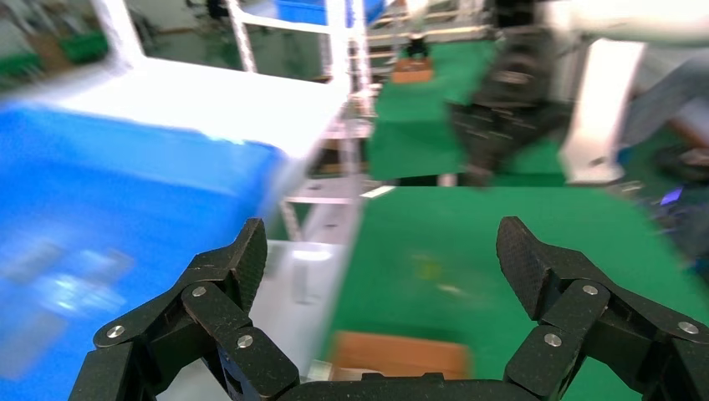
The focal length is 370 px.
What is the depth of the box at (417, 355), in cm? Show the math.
Actual size ~ 20.5 cm
Endpoints: (332, 355), (468, 355)
Apparent size = 468 - 332 = 136 px
Depth = focal length * actual size / apparent size = 370 * 20.5 / 136 = 55.8 cm
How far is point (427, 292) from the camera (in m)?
0.649
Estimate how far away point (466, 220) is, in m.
0.799
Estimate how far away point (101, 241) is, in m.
0.413
